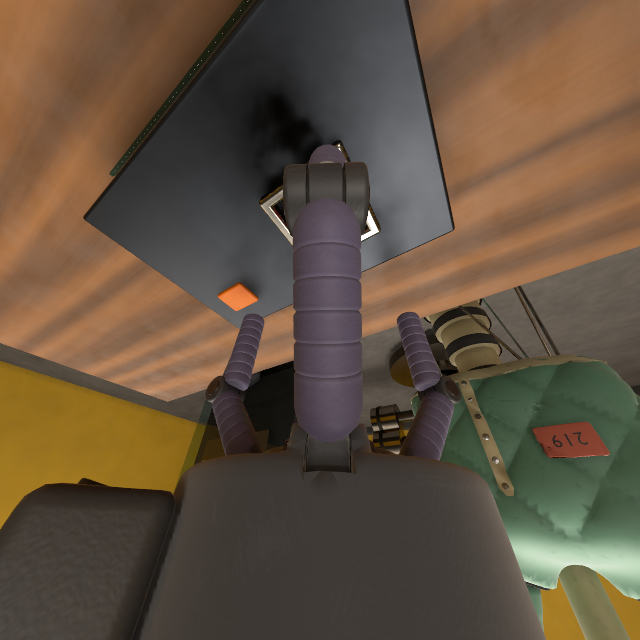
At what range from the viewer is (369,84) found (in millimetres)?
89

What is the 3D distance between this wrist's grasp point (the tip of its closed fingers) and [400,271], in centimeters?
12.0

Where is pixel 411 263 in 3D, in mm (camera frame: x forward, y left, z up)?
(216, -85, 53)

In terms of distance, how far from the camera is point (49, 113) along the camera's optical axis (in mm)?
140

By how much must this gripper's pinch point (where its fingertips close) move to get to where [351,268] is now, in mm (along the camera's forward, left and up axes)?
(-89, -1, -11)

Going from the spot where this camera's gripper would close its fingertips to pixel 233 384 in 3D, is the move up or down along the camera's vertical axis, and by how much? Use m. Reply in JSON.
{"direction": "down", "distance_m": 0.054}

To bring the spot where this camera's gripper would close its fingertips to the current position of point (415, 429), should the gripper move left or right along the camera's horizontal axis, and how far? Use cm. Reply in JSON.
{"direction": "right", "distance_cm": 3.5}

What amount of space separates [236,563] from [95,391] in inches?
134.36

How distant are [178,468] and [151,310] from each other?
3.483 meters

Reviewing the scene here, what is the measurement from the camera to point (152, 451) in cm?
265.8

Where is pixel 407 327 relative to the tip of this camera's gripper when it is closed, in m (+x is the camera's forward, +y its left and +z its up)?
(0.007, -0.047, -0.025)

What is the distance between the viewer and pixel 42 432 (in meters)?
2.035

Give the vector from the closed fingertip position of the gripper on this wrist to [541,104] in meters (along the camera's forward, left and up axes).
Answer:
(0.001, -0.122, 0.103)

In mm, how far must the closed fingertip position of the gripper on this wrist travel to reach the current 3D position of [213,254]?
79

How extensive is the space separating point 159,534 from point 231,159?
5.22 inches

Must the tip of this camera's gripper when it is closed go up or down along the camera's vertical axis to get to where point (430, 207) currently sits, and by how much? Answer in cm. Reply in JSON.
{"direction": "up", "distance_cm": 4.0}

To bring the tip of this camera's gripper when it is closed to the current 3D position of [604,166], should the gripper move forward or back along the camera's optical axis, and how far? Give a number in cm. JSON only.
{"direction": "forward", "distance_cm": 2.4}

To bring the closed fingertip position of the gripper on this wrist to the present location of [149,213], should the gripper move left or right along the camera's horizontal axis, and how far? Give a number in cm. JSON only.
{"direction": "left", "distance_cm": 10.1}

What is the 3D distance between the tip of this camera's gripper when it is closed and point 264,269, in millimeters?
52

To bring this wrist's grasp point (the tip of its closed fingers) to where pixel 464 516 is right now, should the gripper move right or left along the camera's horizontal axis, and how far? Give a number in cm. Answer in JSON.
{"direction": "right", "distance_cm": 1.9}
